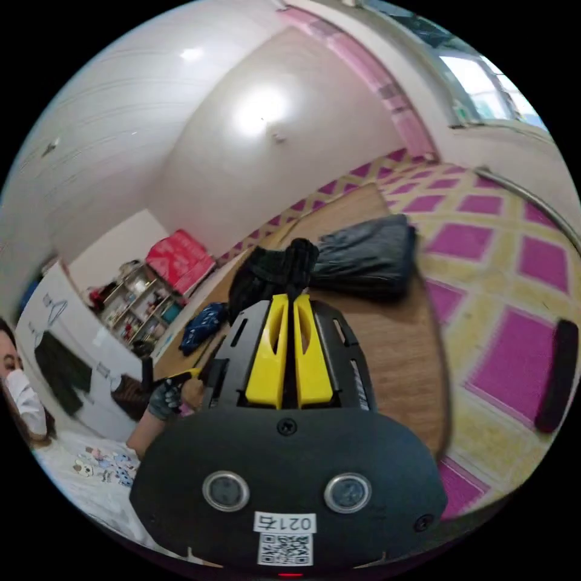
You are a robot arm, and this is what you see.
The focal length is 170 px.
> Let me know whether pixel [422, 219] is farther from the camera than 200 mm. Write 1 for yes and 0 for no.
1
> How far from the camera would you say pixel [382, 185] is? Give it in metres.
1.139 m or so.
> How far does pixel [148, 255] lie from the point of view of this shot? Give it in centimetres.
Around 230.7 cm.
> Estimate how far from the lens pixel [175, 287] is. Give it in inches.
Roughly 99.1 in.
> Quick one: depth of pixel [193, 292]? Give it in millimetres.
Maybe 2796 mm.
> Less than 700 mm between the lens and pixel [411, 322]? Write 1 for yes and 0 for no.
1
